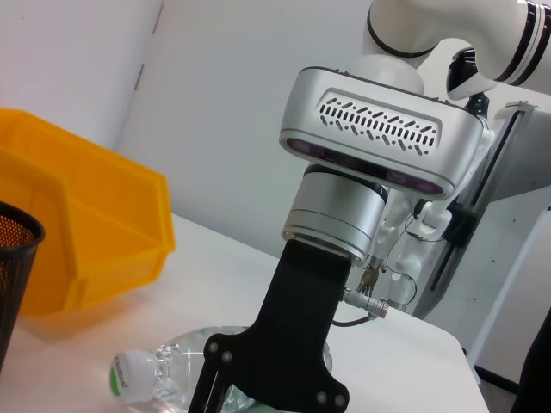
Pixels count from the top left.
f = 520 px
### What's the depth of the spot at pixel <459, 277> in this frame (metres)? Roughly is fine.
about 2.0 m

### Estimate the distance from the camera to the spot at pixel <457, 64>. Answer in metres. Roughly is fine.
about 2.0 m

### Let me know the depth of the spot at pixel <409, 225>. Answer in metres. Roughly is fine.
about 1.9 m

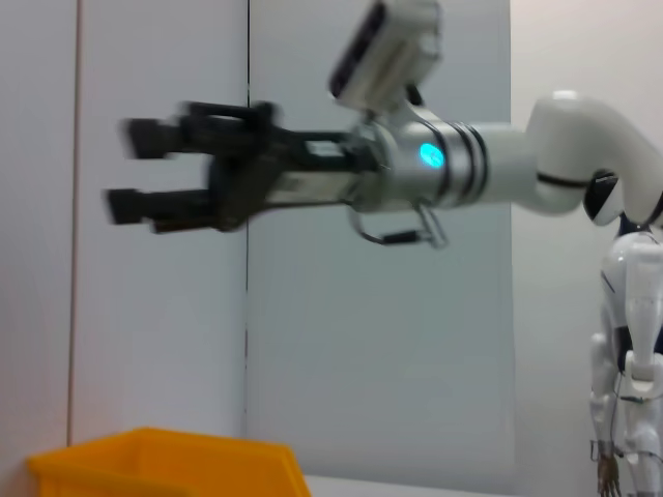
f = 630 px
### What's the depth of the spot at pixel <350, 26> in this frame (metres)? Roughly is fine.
about 1.0 m

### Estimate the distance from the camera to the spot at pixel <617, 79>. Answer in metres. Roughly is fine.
about 2.7 m

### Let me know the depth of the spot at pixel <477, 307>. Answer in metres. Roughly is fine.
about 0.9 m

